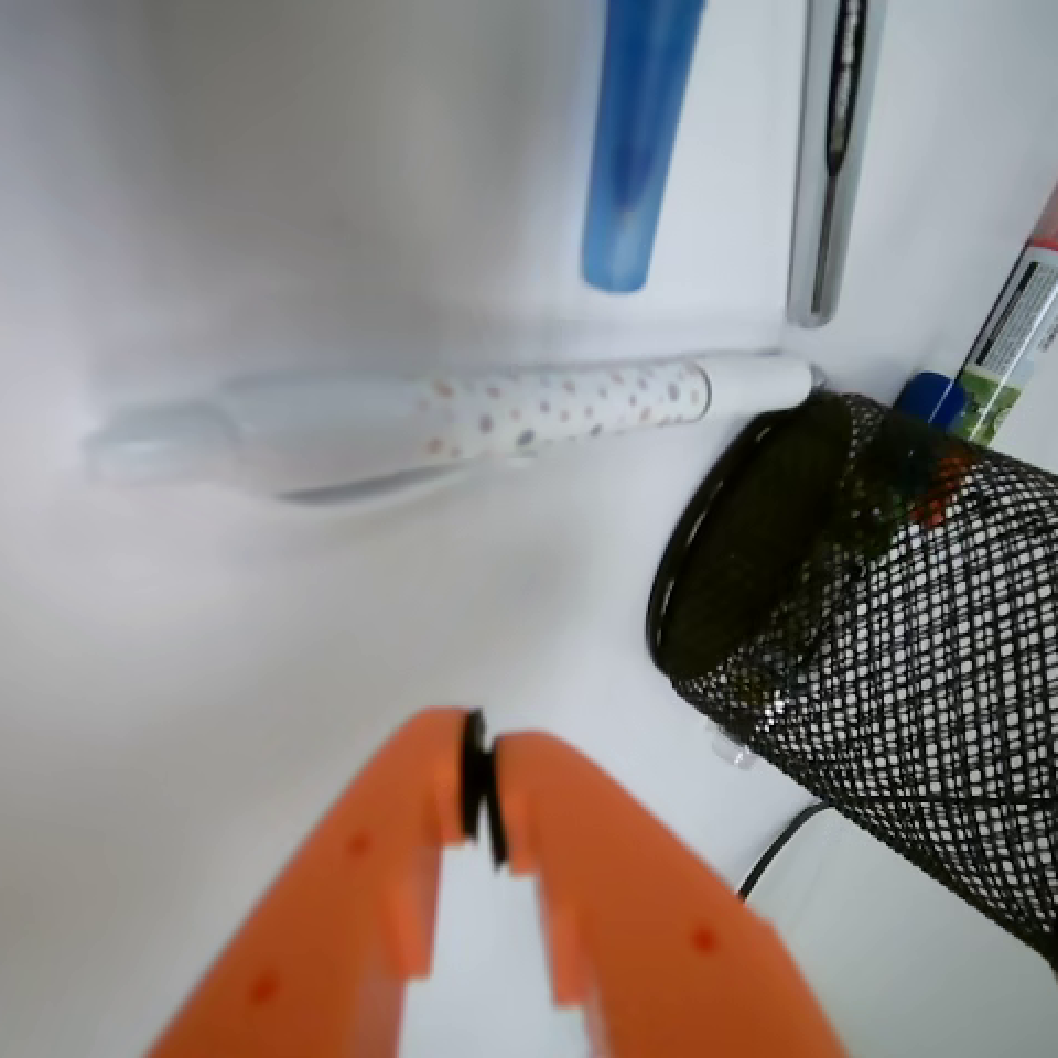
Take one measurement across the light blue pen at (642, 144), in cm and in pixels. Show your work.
Real size ≈ 1.0 cm
Opposite edges: (594, 140), (673, 148)
Apparent size = √((673 − 594)² + (148 − 140)²) = 79 px
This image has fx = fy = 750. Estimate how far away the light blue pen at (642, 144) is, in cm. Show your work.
Distance = focal length × real size / apparent size = 750 × 1.0 / 79 = 9.5 cm
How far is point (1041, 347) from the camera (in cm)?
25.1
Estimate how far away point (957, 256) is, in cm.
21.0
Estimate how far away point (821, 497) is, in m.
0.18
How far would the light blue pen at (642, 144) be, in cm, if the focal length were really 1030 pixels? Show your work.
Distance = focal length × real size / apparent size = 1030 × 1.0 / 79 = 13.0 cm
